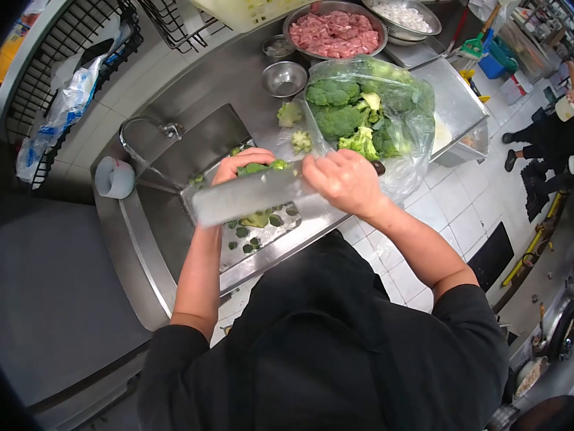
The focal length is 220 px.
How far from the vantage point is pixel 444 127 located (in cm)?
55.8

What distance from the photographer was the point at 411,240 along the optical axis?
328 millimetres

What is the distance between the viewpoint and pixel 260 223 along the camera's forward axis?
361 mm

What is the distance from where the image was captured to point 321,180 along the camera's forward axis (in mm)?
305

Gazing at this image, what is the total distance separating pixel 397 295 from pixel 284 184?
1.440 meters

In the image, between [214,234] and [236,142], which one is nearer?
[214,234]

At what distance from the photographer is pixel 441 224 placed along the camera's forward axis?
1.302 meters

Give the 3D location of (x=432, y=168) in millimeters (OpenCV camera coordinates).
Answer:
(1072, -343, 1347)

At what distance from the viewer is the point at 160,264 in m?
0.703

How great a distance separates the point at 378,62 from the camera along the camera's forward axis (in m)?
0.450

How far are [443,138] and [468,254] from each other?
4.133ft

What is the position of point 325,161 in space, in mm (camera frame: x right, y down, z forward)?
(57, -79, 317)

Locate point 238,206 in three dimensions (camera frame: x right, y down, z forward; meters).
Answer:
(-0.061, -0.012, 0.272)

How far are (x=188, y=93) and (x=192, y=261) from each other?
2.325 ft

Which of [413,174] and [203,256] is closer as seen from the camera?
[203,256]

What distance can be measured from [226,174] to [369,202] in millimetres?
228

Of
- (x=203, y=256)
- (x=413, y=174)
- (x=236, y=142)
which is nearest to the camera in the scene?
(x=203, y=256)

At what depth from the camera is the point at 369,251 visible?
4.706 ft

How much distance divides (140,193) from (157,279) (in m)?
0.350

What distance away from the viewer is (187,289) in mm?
367

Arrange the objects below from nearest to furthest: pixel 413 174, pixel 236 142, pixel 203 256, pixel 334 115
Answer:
pixel 203 256
pixel 413 174
pixel 334 115
pixel 236 142

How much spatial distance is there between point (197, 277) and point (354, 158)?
336mm
